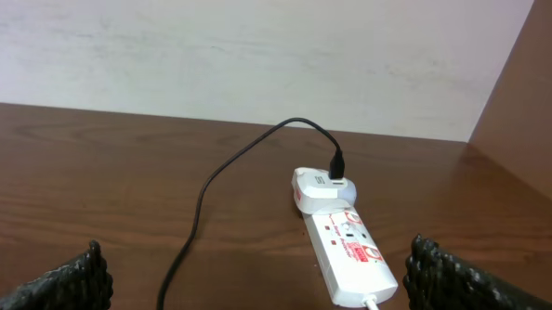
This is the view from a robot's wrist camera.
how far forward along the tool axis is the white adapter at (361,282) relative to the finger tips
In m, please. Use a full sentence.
The white adapter at (361,282) lies ahead of the gripper tips, along the gripper axis, by 0.134 m.

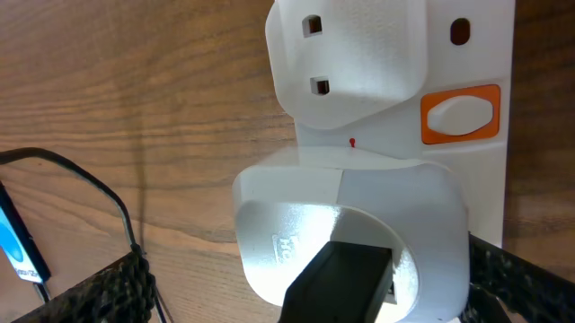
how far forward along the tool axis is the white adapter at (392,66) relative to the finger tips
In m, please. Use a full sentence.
The white adapter at (392,66) lies ahead of the gripper tips, along the gripper axis, by 0.014 m.

